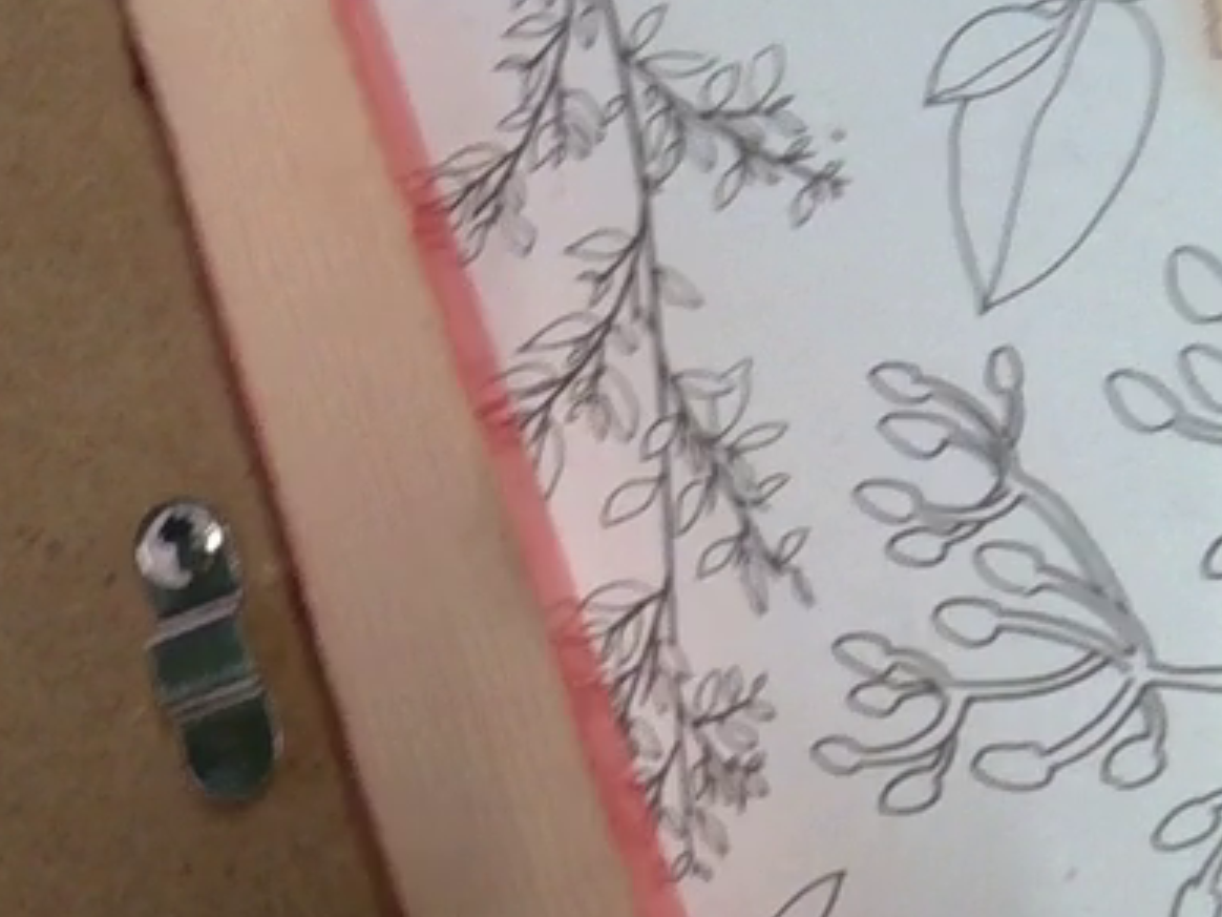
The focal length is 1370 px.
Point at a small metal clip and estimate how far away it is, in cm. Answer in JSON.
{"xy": [190, 562], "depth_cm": 11.0}
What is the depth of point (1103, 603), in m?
0.101
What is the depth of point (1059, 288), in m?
0.104
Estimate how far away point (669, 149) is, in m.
0.112
